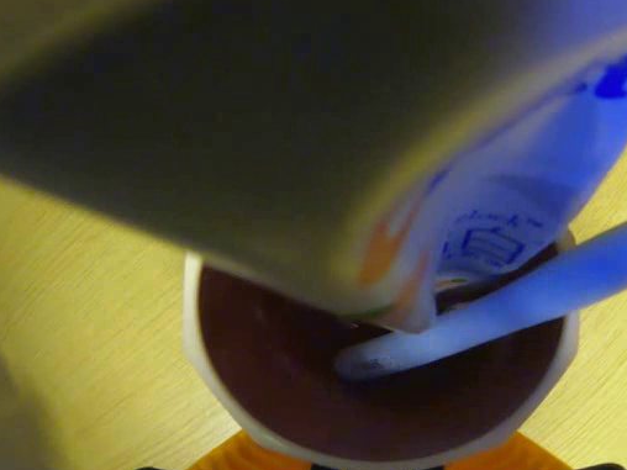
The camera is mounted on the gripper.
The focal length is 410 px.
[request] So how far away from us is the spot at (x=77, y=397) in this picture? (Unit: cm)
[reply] 20.3 cm
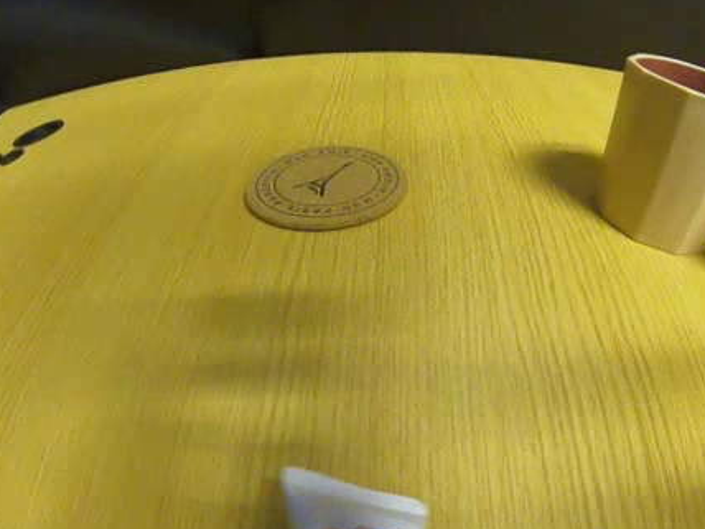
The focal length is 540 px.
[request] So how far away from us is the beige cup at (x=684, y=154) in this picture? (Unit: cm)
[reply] 21.3 cm
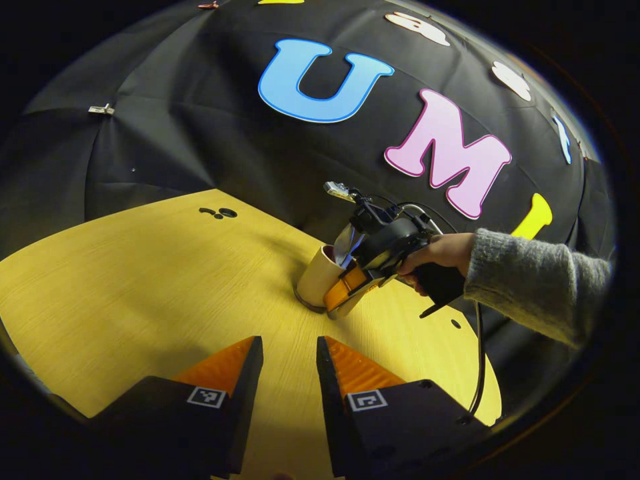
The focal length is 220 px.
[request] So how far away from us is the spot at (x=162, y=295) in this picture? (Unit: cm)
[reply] 22.2 cm
